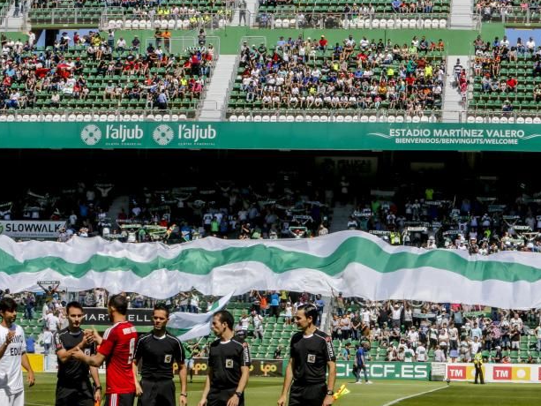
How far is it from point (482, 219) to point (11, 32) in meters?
29.8

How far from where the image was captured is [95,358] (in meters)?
13.9

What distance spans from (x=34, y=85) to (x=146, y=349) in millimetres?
46805

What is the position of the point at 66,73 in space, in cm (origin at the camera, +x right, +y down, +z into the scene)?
(-1050, -667, 5956)

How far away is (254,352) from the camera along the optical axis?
151 ft

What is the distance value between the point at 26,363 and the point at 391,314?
33.4m

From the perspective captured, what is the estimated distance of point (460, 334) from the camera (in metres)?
46.3

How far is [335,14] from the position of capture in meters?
63.4

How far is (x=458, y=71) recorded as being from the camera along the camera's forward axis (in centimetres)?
5741

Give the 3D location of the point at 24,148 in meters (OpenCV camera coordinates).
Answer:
(-12.04, -2.65, 56.59)

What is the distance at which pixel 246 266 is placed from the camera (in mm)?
44744

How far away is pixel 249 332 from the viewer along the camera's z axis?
153 ft

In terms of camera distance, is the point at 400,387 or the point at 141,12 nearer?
the point at 400,387

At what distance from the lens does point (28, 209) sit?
56736mm

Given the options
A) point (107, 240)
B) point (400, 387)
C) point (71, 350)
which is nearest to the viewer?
point (71, 350)

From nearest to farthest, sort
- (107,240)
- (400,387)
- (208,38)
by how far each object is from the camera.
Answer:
(400,387), (107,240), (208,38)

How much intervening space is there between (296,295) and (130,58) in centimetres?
1790

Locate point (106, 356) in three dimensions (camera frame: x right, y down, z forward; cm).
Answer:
(-199, 186, 1391)

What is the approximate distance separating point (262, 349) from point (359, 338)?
401 cm

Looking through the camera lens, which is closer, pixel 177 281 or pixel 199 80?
pixel 177 281

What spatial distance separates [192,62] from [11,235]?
12.9m

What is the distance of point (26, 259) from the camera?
46462 millimetres

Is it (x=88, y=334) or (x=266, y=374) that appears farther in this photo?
(x=266, y=374)
